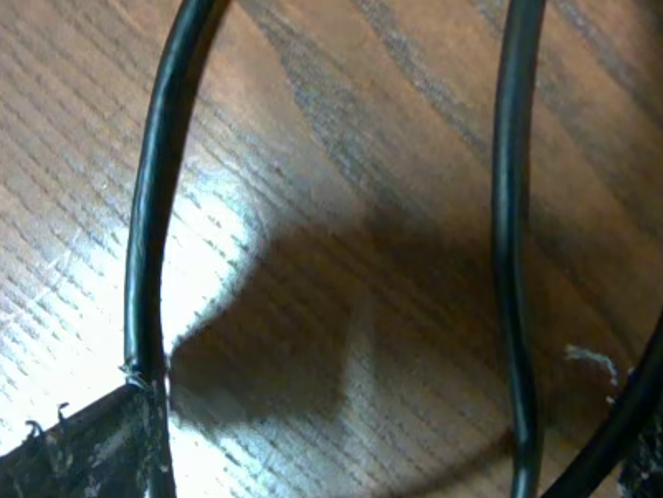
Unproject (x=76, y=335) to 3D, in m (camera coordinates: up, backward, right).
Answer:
(-0.017, -0.107, -0.049)

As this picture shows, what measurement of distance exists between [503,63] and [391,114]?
2.0 centimetres

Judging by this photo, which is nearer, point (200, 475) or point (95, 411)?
point (95, 411)

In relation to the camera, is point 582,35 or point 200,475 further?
point 200,475

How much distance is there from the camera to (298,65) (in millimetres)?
91

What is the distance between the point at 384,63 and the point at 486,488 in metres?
0.081

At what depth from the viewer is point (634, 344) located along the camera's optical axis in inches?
3.60

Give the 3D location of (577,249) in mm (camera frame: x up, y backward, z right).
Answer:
(0, -90, 43)

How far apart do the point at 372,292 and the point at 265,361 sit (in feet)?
0.081

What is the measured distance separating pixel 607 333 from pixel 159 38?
0.307ft

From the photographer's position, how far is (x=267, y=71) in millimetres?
92

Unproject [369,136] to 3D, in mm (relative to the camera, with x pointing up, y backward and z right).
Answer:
(19, -91, 7)

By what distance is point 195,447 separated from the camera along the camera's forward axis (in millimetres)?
108

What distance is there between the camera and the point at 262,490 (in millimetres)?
108

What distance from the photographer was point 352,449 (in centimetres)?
10.3

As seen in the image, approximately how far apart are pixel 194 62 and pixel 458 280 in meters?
0.060

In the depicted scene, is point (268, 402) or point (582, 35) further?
point (268, 402)

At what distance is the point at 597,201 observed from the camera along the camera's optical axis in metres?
0.088

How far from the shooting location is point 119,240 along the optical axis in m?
0.102

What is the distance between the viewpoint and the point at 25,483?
6.8 cm
